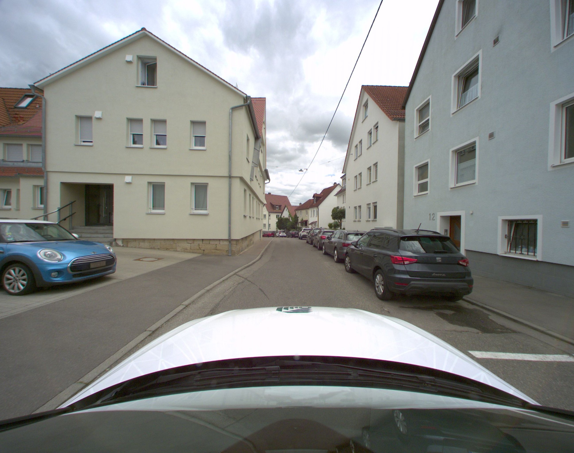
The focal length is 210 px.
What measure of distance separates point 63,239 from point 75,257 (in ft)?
3.33

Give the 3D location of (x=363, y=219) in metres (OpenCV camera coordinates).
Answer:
(5.86, -0.46, 17.38)

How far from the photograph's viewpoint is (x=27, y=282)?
13.3 feet

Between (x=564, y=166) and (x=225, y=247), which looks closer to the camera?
(x=564, y=166)

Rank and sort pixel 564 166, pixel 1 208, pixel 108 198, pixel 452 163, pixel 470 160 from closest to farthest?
pixel 564 166 < pixel 470 160 < pixel 452 163 < pixel 108 198 < pixel 1 208

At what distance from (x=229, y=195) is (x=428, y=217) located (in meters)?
9.10

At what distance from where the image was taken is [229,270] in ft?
23.6

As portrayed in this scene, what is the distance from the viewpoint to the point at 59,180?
984 centimetres

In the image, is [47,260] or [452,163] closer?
[47,260]

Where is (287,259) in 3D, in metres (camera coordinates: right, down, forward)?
(-0.17, 1.59, 10.11)

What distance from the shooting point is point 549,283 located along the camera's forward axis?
16.6 feet

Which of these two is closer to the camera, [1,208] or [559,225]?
[559,225]

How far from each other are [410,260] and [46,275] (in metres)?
7.01

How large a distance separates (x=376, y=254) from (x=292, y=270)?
10.7 feet

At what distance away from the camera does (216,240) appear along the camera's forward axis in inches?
412

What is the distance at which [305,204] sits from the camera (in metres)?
52.0

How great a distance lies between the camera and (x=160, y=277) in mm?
5929

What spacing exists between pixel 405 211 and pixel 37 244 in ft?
43.1

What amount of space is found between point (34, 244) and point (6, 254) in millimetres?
370

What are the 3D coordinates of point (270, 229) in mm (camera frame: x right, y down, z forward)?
(-6133, 1221, 64837)

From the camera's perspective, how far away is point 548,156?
5.08 metres

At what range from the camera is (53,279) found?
13.7ft

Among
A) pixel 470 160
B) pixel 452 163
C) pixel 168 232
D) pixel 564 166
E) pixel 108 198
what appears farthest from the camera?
pixel 108 198
